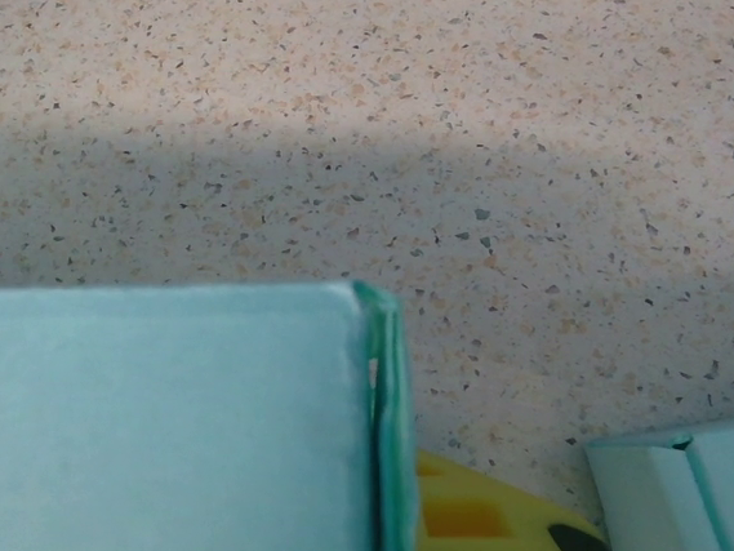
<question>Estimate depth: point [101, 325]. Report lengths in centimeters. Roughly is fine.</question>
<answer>6 centimeters</answer>
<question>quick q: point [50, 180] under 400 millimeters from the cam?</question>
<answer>yes</answer>
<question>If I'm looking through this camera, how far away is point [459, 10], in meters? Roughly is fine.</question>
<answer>0.18 meters</answer>
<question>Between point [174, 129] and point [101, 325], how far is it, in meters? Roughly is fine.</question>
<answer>0.13 meters</answer>
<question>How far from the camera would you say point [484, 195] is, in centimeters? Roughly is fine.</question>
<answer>15 centimeters</answer>
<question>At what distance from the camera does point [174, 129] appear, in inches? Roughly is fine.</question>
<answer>7 inches</answer>
